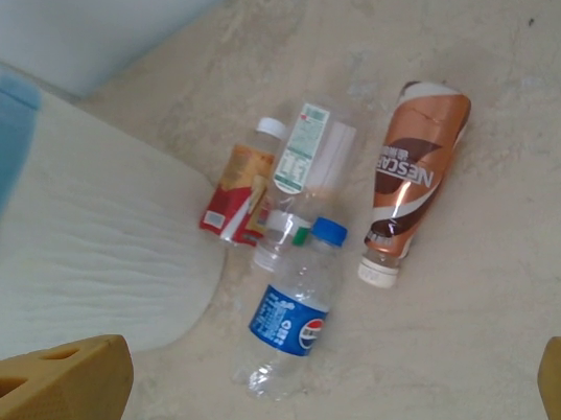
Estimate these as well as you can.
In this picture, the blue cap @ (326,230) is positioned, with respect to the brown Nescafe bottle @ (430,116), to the left.
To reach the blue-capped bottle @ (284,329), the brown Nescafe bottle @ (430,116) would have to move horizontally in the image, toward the left.
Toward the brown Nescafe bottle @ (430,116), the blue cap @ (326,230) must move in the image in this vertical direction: up.
